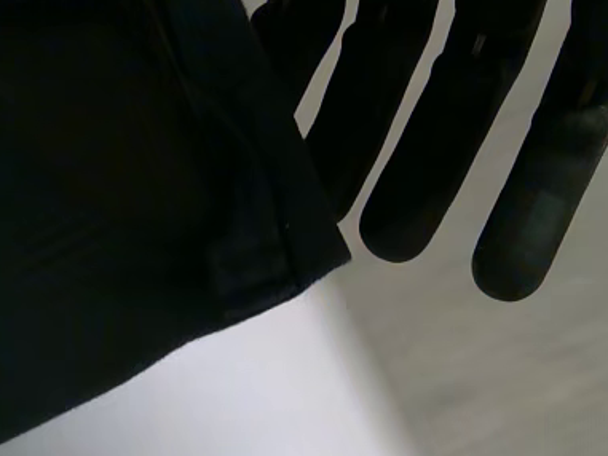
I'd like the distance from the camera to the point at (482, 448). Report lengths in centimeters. 58.5
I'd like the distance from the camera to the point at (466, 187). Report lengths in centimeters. 61.4
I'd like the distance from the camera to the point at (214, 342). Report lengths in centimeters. 47.3
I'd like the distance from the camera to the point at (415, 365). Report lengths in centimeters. 62.2
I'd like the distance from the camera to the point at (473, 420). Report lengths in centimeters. 59.2
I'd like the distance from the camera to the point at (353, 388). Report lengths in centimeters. 63.6
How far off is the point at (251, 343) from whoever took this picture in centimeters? 51.6
